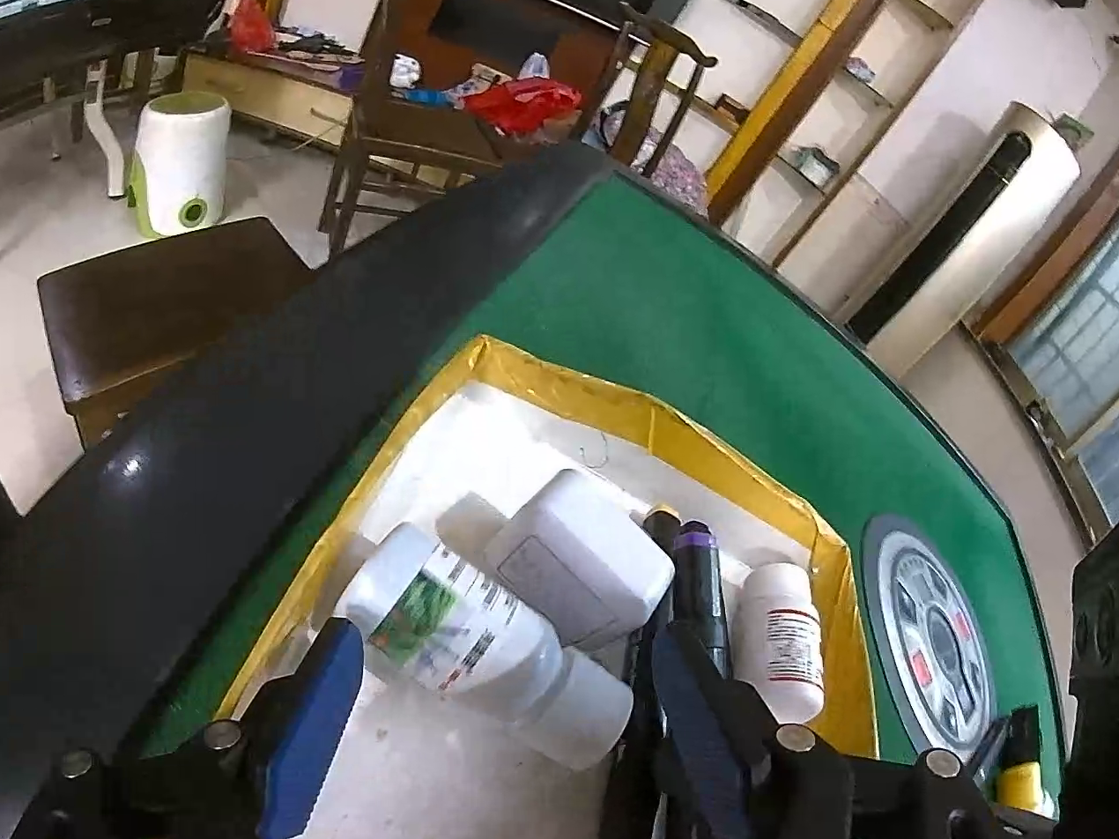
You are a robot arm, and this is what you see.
### Edge to edge, how wide is the white bottle @ (426, 607)? Give it in cm. A rough figure will do.
3 centimetres.

### Tell me the distance from the viewpoint to the white bottle @ (426, 607). Give it in cm. A rough figure will do.
13 centimetres.

